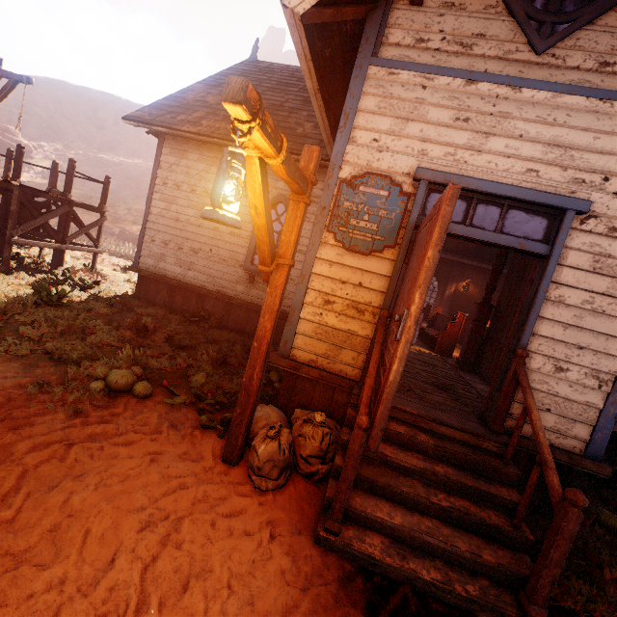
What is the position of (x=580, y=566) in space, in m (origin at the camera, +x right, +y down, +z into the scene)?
(2.88, 2.72, 3.26)

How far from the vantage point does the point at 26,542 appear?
2.05 meters

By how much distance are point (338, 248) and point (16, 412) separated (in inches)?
159

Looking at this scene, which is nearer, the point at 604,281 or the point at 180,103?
the point at 604,281

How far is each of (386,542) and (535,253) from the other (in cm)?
346

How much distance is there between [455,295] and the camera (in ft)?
55.2

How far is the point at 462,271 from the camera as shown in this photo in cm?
1667

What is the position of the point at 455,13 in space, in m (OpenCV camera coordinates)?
(1.77, -3.56, 3.72)

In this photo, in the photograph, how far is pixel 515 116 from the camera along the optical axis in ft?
11.8

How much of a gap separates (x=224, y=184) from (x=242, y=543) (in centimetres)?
266

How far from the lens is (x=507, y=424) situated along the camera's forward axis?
3834 mm

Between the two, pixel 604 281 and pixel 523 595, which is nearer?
pixel 523 595

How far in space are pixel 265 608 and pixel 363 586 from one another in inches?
32.0

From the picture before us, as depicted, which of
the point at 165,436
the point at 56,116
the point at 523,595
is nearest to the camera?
the point at 523,595

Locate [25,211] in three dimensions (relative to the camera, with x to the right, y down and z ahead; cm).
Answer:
(-838, -287, 914)

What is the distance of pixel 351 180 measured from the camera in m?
4.00

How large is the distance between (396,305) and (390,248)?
81cm

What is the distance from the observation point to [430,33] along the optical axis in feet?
12.5

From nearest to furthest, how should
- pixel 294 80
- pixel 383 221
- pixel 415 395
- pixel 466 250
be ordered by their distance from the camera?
pixel 383 221 < pixel 415 395 < pixel 294 80 < pixel 466 250

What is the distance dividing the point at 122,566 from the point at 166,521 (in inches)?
16.7

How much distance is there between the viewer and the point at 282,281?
10.2 ft

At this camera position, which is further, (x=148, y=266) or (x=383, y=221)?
(x=148, y=266)

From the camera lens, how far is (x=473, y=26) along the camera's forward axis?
145 inches
